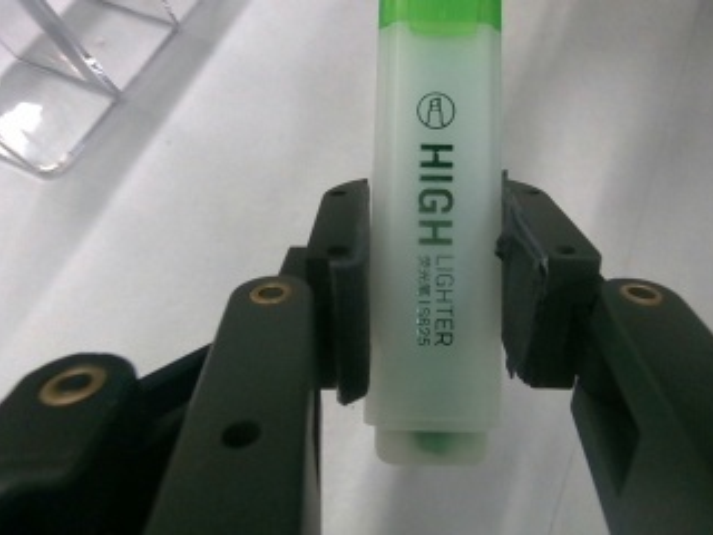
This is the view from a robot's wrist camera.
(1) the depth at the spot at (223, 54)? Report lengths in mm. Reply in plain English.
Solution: From the lens, the spot at (223, 54) is about 209 millimetres away.
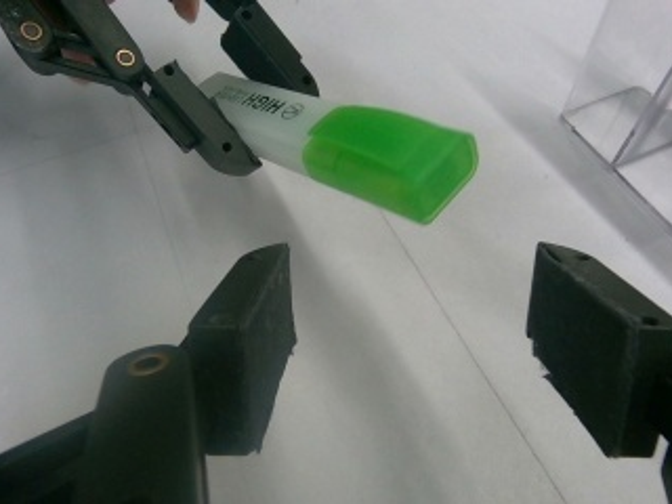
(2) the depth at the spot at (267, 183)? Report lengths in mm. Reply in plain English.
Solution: From the lens, the spot at (267, 183) is about 226 millimetres away.
